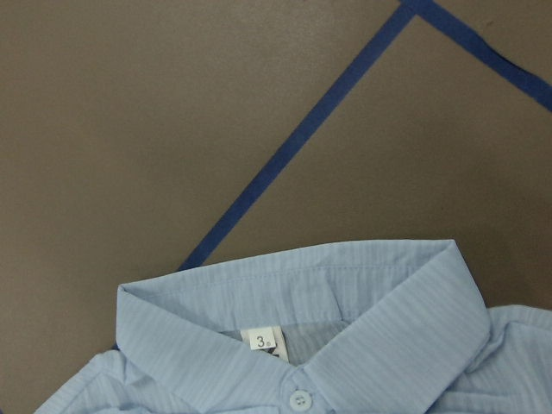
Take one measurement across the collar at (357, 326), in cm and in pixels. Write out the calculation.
True span ≈ 21.6 cm
Edge pixels: (116, 326), (489, 326)
Apparent span = 489 − 116 = 373 px
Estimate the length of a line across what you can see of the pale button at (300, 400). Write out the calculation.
True span ≈ 1.2 cm
Edge pixels: (290, 400), (311, 400)
Apparent span = 311 − 290 = 21 px
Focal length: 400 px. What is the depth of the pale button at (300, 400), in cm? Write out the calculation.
Depth = focal length × true span / apparent span = 400 × 1.2 / 21 = 22.9 cm
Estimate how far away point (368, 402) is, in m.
0.21
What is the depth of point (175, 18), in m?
0.25
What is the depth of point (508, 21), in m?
0.20
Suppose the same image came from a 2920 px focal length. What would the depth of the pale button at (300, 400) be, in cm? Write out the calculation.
Depth = focal length × true span / apparent span = 2920 × 1.2 / 21 = 166.9 cm
